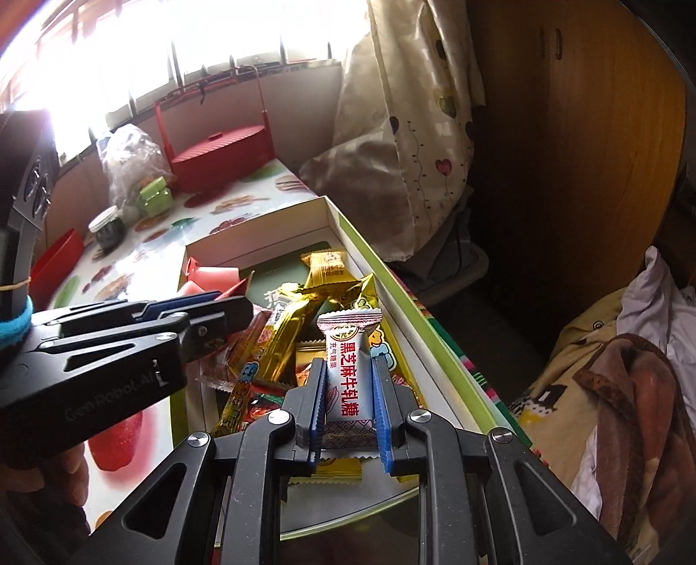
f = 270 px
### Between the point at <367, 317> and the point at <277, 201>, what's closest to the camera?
point at <367, 317>

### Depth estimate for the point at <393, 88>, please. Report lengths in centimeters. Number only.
45.9

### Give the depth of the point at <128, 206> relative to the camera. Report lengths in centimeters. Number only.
37.7

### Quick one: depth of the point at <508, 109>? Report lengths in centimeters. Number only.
51.1

